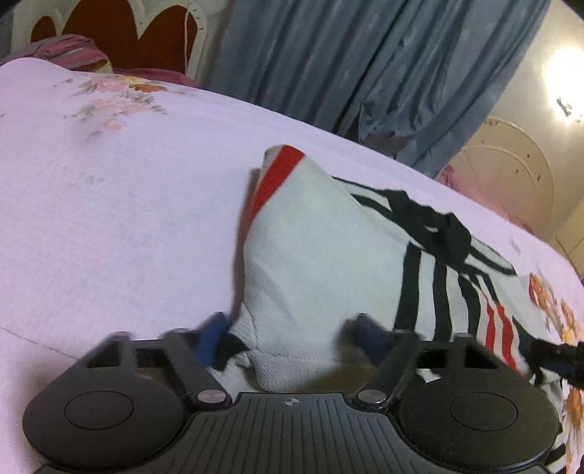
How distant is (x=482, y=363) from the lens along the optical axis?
0.229 ft

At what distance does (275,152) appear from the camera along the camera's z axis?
0.674 ft

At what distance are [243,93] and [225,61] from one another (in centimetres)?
20.9

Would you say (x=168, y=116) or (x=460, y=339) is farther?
(x=168, y=116)

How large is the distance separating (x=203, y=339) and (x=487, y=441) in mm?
99

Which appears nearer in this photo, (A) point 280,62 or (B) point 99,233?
(B) point 99,233

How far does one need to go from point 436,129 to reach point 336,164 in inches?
50.08

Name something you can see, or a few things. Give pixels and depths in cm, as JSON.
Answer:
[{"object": "pale lilac bedspread", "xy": [110, 204], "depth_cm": 16.1}, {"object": "grey-blue curtain", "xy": [365, 66], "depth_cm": 109.6}]

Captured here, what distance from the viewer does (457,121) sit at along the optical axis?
45.91 inches

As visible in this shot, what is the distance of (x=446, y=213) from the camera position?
0.364 m

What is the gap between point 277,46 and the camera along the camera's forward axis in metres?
1.042

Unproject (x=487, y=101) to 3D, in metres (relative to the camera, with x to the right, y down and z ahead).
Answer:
(1.058, -0.816, 1.018)

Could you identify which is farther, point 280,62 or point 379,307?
point 280,62

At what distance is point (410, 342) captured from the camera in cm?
8.9

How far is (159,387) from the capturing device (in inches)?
2.37

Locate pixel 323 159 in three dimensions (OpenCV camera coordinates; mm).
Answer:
(39, -114, 321)

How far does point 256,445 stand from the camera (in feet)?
0.149

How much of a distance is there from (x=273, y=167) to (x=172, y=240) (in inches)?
3.54
